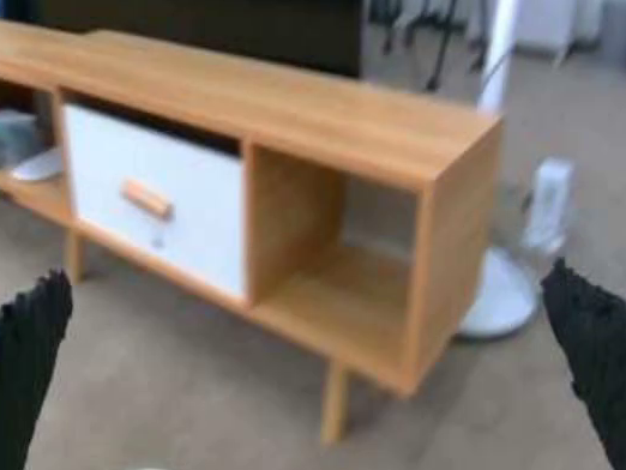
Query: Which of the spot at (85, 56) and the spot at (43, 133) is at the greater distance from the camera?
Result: spot at (43, 133)
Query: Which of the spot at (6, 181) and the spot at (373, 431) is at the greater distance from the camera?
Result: spot at (6, 181)
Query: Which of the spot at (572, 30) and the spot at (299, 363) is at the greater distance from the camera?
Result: spot at (572, 30)
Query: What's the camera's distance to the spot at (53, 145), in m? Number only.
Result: 1.48
